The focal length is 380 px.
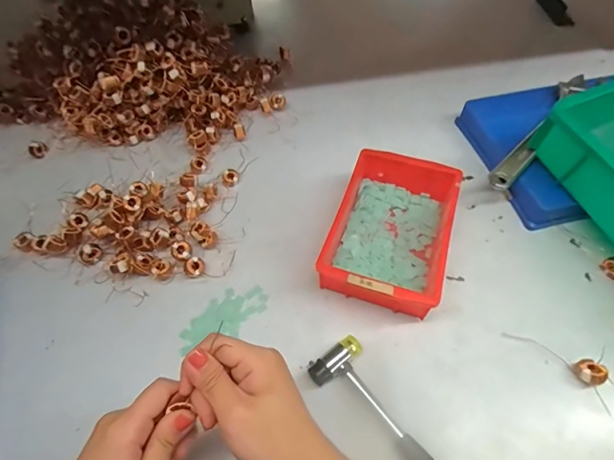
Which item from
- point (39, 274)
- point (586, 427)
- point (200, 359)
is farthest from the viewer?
point (39, 274)

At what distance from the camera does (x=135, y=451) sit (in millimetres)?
245

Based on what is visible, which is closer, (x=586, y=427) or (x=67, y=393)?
(x=586, y=427)

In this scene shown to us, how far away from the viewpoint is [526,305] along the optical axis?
44.9 cm

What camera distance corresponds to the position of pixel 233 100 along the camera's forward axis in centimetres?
60.0

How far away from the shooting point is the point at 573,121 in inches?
17.95

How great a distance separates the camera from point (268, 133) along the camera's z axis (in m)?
0.613

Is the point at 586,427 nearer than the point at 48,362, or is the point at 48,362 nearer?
the point at 586,427

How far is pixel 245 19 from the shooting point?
749mm

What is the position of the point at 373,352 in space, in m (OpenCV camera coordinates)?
(0.071, 0.132, 0.409)

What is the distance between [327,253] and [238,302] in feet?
0.411

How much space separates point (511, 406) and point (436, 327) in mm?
101

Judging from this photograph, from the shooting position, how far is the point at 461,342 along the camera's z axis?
0.419 m

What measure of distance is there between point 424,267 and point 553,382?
0.173 meters

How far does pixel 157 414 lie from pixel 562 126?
522 mm

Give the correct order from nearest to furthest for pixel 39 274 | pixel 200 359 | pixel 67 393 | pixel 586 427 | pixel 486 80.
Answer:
pixel 200 359 → pixel 586 427 → pixel 67 393 → pixel 39 274 → pixel 486 80

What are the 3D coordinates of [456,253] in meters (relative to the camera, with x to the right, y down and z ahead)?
(0.192, 0.030, 0.489)

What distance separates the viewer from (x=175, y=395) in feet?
0.903

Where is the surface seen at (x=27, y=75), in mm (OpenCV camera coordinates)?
(-464, -257, 618)

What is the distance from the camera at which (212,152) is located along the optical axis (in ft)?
1.935

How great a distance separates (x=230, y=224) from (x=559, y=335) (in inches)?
16.14

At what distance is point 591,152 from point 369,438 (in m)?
0.397
